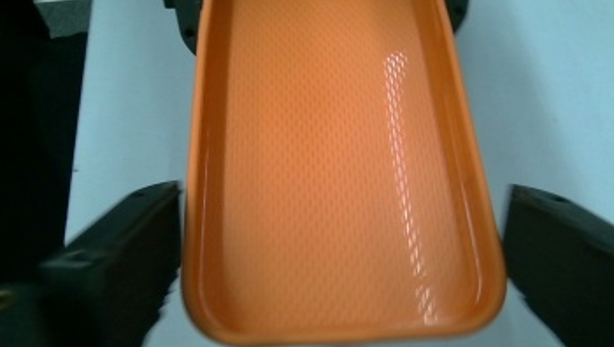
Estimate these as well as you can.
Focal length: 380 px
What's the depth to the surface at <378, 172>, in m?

0.102

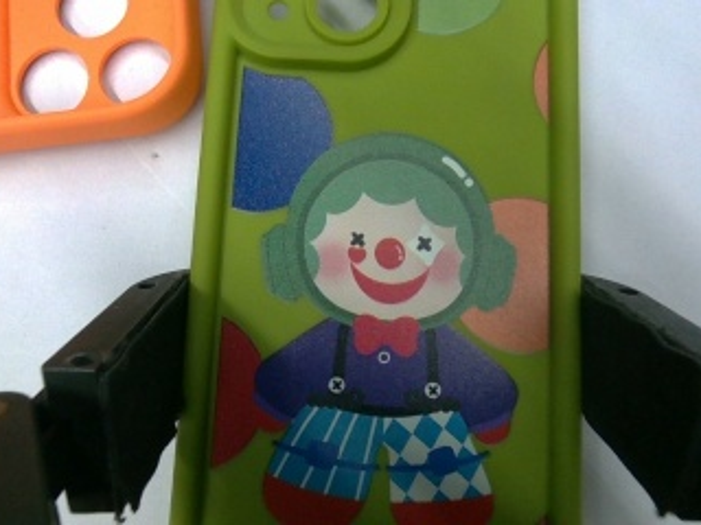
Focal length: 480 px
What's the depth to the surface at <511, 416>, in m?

0.079

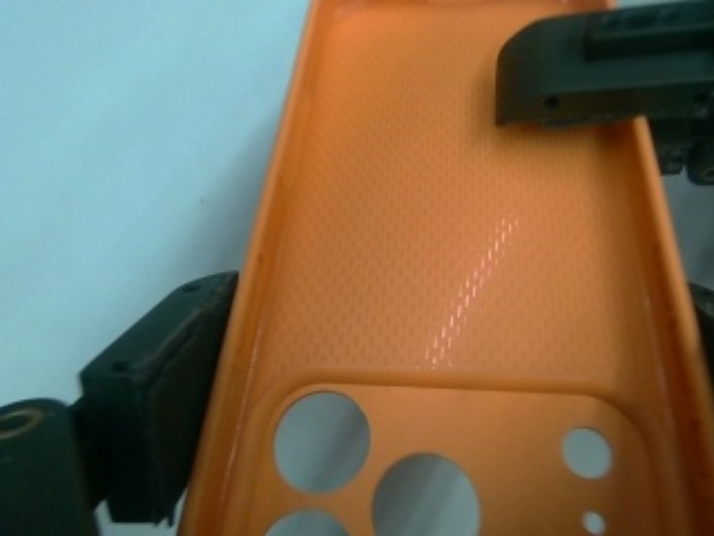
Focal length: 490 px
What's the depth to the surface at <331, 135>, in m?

0.102

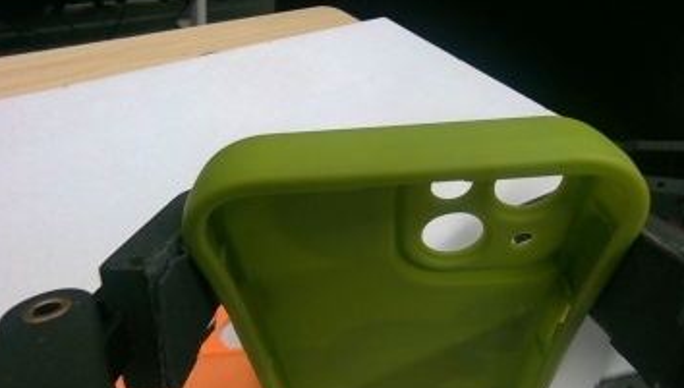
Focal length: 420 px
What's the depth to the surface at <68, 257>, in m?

0.228

